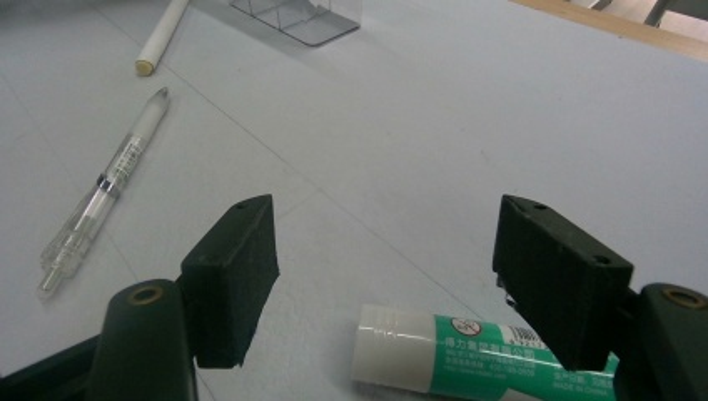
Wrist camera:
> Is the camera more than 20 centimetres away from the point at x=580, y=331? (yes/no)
no
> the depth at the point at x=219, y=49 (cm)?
29
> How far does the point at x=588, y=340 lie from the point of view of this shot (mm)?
68
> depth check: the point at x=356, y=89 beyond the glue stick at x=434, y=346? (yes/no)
yes
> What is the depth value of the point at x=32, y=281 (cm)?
16
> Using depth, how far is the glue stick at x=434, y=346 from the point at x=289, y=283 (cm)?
7
